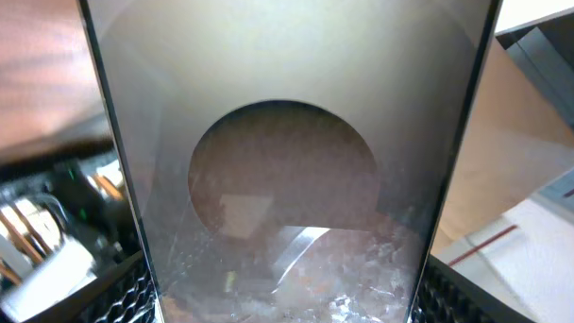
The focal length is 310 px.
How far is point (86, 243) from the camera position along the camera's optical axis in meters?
0.426

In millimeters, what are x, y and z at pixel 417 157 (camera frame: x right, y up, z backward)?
(32, 1, -75)

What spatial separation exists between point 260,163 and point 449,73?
4.8 centimetres

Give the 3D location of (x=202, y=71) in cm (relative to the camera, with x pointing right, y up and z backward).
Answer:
(-1.9, 2.0, -6.8)

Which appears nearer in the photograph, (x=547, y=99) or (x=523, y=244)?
(x=547, y=99)

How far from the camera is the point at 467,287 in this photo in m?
0.073

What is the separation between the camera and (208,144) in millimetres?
75

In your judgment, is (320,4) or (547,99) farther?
(547,99)

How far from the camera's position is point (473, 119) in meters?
0.821

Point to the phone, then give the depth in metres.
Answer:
(293, 131), 0.074 metres

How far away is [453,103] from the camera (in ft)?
0.230

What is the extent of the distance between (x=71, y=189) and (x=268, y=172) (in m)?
0.487

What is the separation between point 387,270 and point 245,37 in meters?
0.072

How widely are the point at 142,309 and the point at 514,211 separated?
9.932 feet

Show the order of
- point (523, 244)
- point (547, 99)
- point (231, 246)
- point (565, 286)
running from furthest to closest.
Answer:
point (523, 244)
point (565, 286)
point (547, 99)
point (231, 246)

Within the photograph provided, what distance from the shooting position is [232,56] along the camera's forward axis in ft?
0.221

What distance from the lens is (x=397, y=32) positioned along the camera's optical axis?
6.5 centimetres

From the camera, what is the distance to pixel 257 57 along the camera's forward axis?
0.067 metres
